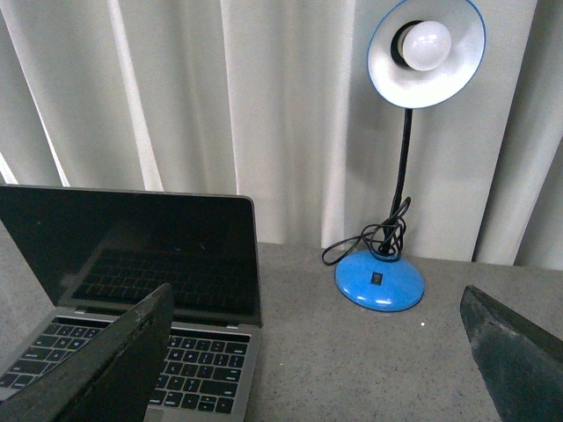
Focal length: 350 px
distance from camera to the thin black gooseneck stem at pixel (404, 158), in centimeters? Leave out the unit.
49.9
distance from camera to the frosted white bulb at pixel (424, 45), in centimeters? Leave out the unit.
36.0
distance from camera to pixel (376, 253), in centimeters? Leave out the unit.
56.9
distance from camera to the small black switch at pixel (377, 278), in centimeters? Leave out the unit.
52.7
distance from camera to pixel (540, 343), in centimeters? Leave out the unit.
7.1
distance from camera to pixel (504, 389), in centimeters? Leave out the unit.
8.4
